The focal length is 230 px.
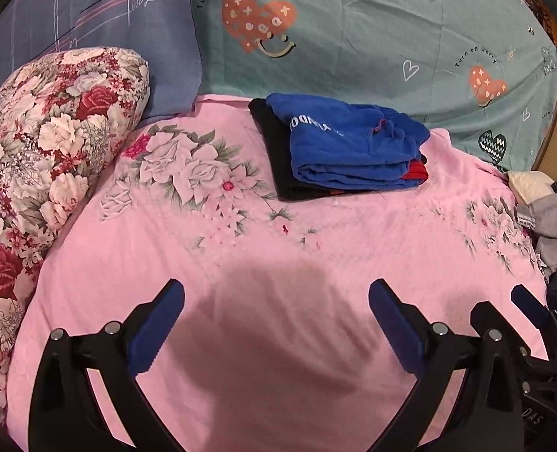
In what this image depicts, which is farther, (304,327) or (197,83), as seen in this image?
(197,83)

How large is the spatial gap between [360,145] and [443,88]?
0.380m

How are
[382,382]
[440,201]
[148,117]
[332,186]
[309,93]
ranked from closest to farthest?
[382,382], [332,186], [440,201], [148,117], [309,93]

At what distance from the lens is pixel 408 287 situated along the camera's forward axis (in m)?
0.217

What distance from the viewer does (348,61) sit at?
0.359 meters

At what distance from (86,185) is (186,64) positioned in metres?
0.275

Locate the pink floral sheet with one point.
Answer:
(238, 277)

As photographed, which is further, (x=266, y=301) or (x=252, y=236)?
(x=252, y=236)

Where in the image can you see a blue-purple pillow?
(90,28)

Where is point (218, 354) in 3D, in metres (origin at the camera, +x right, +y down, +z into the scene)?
(-0.048, 0.105, 0.161)

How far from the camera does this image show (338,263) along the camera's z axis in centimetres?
23.1

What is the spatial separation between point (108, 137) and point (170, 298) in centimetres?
30.8

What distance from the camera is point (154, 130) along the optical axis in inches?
13.28

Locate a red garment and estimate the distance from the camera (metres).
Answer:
[417, 171], 0.276 metres

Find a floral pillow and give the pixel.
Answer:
[45,158]

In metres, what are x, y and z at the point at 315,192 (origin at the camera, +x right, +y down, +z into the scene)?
(0.045, -0.040, 0.271)

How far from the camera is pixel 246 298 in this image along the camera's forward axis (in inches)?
7.73

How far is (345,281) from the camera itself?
8.58 inches

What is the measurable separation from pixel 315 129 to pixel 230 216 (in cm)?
13.6

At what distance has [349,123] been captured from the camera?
10.71 inches

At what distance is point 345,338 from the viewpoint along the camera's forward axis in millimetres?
180
